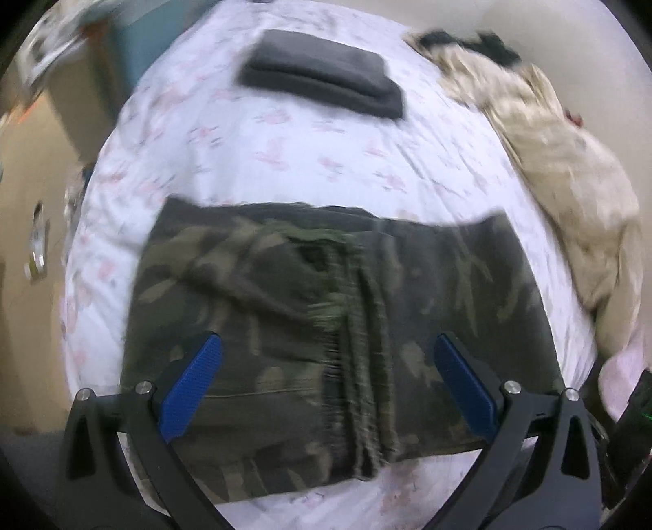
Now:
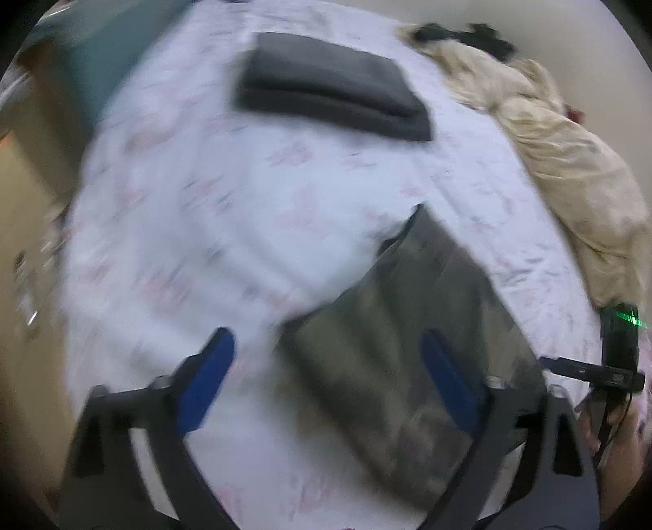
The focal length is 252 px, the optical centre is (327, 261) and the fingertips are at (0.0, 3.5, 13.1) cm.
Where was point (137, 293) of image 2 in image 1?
[138, 191]
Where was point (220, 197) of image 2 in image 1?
[213, 139]
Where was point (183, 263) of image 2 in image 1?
[176, 175]
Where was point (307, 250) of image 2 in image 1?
[269, 178]
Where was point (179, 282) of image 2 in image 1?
[170, 186]
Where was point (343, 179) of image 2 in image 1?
[312, 137]
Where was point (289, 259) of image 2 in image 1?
[254, 182]
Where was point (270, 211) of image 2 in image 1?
[247, 150]
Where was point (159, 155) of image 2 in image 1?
[175, 110]
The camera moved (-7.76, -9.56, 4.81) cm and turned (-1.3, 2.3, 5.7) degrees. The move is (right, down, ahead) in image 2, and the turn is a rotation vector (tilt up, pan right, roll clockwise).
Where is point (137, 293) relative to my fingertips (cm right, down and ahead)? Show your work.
Same point in image 1: (138, 191)
Lens distortion: too large to triangulate
Depth by eye ~ 17.8 cm
Right of the camera ~ -17.2 cm
Down from the camera ~ 2.9 cm
From the fingertips = (right, down, depth) - fingertips = (-17.2, 2.9, 17.8) - (0.0, 3.5, 13.1) = (-17.2, -0.6, 4.7) cm
Between the fingers? no
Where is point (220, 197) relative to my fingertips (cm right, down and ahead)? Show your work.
Same point in image 1: (213, 139)
Lens distortion: too large to triangulate
Depth by eye ~ 23.9 cm
Right of the camera ~ -11.1 cm
Down from the camera ~ -6.7 cm
From the fingertips = (right, down, depth) - fingertips = (-11.1, -6.7, 23.9) - (0.0, 3.5, 13.1) = (-11.1, -10.2, 10.8) cm
Between the fingers? no
